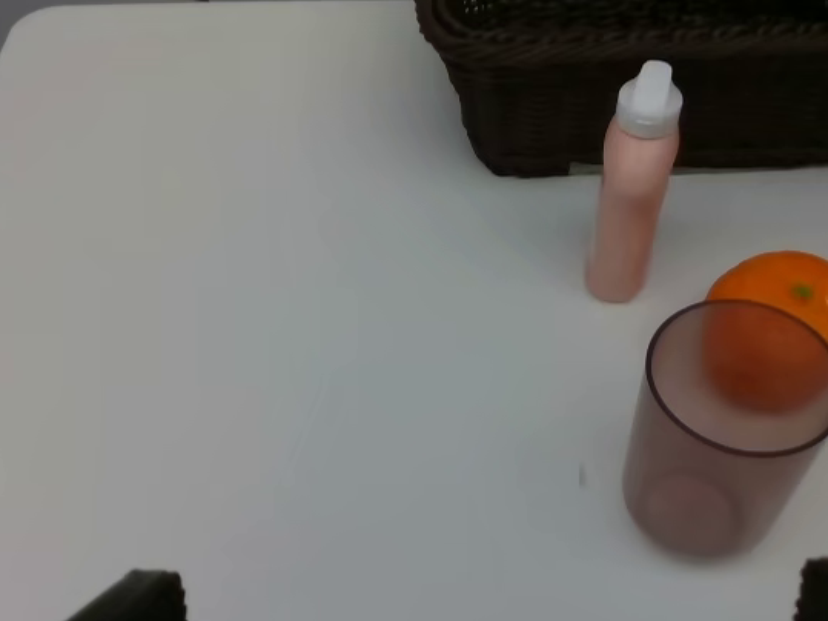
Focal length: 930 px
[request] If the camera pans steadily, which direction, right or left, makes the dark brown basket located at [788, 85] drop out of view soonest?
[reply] left
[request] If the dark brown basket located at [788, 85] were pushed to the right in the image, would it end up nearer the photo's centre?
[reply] no
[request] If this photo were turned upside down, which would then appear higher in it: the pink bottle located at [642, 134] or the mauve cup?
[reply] the mauve cup
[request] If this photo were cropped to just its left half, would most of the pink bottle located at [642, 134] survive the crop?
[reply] no
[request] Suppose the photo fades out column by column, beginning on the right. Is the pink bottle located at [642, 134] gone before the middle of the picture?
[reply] yes
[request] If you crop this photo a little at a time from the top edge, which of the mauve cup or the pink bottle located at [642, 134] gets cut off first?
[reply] the pink bottle
